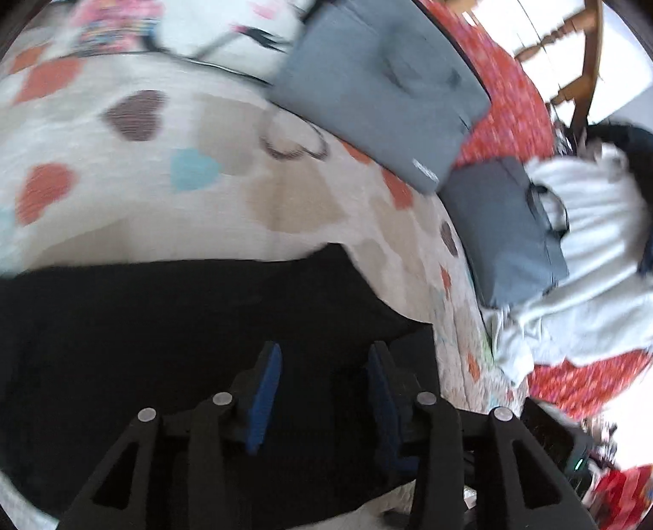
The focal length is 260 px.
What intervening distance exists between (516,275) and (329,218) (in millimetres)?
469

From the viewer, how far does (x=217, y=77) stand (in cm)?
26.0

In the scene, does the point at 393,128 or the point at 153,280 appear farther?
the point at 393,128

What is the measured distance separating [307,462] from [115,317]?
0.525ft

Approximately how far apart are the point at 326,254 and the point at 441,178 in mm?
385

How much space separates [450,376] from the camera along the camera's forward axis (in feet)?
1.065

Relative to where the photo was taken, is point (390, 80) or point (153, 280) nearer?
point (153, 280)

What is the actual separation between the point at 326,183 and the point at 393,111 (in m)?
0.194

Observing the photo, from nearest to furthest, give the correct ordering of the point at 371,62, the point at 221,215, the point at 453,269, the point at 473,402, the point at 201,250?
the point at 201,250 → the point at 221,215 → the point at 371,62 → the point at 473,402 → the point at 453,269

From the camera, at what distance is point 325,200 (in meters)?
0.292

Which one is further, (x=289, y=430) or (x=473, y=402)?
(x=473, y=402)

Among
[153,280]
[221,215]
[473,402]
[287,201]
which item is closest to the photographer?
[153,280]

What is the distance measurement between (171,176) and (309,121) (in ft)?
0.748

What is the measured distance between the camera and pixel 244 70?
0.271 metres

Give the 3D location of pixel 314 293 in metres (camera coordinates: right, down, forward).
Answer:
(-0.009, 0.022, 0.206)

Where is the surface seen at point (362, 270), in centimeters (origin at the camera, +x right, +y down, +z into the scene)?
(3.8, 0.5, 28.2)

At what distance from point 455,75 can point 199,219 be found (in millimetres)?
469

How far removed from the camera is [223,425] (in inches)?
2.53

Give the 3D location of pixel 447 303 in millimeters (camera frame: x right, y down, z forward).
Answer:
(204, 63, 405)

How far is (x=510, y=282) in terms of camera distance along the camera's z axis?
48.0 centimetres

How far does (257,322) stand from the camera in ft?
0.558

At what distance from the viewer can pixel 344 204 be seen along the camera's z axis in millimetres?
311

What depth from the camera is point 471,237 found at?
526mm
